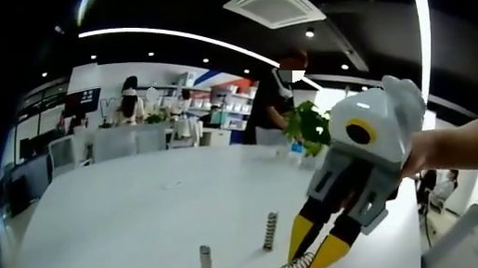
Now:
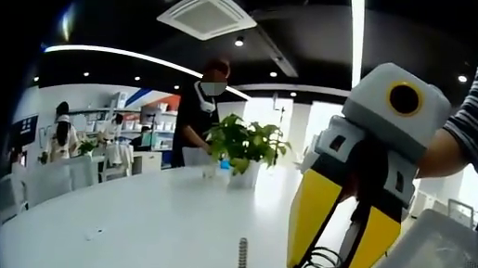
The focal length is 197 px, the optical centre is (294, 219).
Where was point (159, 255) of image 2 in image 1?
[236, 207]
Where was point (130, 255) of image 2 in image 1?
[209, 204]
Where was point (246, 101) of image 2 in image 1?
[317, 91]
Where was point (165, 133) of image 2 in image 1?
[234, 113]
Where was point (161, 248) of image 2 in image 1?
[238, 203]
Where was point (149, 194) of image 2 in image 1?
[225, 162]
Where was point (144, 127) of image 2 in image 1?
[213, 106]
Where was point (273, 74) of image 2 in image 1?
[344, 67]
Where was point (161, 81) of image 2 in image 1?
[231, 64]
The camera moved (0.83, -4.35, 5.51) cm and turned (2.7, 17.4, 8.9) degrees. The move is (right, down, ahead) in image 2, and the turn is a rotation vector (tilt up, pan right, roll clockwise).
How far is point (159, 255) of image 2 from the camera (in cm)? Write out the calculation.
In image 1: (236, 207)
Lens distortion: too large to triangulate
Depth ≈ 28.4 cm
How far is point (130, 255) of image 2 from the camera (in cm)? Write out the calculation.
In image 1: (209, 204)
Lens distortion: too large to triangulate
Depth ≈ 25.6 cm
